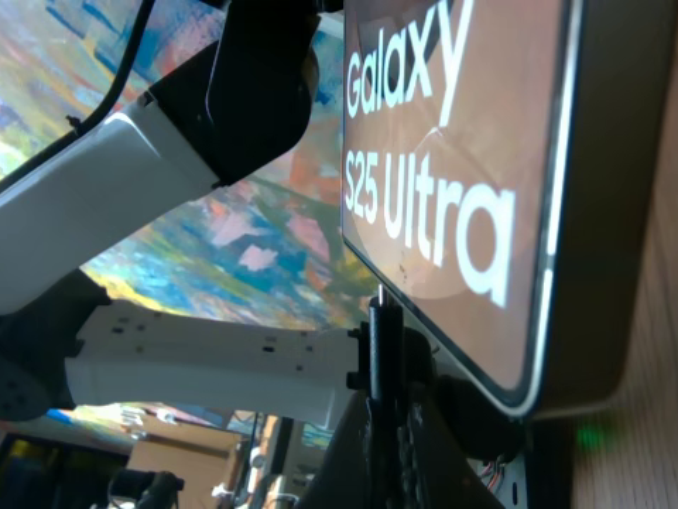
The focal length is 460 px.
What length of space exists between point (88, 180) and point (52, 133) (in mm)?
984

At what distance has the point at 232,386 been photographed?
325 millimetres

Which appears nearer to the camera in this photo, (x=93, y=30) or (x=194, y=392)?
(x=194, y=392)

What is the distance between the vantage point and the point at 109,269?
5.094 ft

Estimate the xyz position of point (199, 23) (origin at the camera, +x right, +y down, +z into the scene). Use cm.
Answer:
(-22.9, -38.4, 77.6)

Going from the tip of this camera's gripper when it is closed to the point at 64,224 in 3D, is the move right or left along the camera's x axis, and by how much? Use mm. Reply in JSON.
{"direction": "left", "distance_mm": 155}

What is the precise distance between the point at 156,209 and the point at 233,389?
14.0 centimetres

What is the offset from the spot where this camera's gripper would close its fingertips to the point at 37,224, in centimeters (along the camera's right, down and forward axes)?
(-16.9, -5.1, 16.3)

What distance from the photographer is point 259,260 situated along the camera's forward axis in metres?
1.35

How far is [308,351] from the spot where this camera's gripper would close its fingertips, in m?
0.25

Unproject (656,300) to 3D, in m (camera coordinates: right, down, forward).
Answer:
(0.217, 0.031, 0.295)

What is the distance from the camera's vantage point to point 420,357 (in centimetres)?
34.8

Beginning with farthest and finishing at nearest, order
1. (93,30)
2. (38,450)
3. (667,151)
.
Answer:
(38,450)
(93,30)
(667,151)

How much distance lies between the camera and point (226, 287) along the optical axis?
151.3 cm

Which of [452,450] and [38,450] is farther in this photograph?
[38,450]

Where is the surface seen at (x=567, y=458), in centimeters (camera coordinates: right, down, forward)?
(17.4, 15.6, 33.5)

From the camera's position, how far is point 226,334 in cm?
34.3

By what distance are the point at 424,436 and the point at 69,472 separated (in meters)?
4.93

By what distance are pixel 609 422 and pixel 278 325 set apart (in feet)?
4.71

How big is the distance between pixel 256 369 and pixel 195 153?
162mm

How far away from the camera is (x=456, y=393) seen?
1.245 feet

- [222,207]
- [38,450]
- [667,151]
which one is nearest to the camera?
[667,151]

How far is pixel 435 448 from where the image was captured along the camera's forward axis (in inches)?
2.60

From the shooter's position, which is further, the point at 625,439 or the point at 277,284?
the point at 277,284

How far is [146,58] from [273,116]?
2.492ft

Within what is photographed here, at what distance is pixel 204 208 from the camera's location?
3.915 feet

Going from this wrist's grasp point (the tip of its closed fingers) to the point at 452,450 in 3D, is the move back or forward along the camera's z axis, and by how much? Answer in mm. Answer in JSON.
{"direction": "back", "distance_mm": 29}
